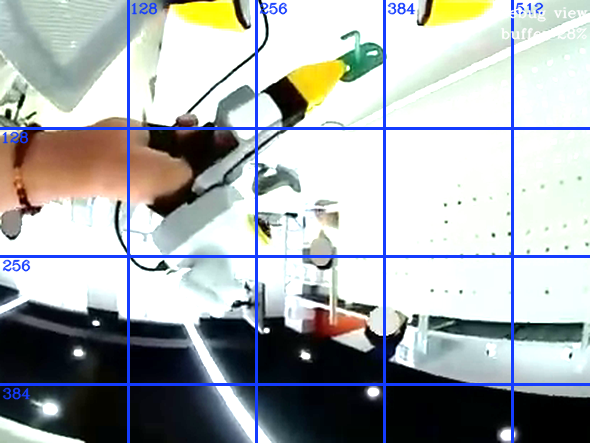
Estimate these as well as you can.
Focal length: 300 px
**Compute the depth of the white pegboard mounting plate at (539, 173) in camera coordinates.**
275 mm

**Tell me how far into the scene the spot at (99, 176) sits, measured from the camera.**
175 mm

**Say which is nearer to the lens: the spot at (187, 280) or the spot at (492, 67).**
The spot at (187, 280)

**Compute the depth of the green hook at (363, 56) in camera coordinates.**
194 mm

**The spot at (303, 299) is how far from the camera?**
4784 mm

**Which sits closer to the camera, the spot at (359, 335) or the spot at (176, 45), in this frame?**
The spot at (176, 45)

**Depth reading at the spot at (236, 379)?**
3897 mm

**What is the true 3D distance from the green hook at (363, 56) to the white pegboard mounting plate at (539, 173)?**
268 mm

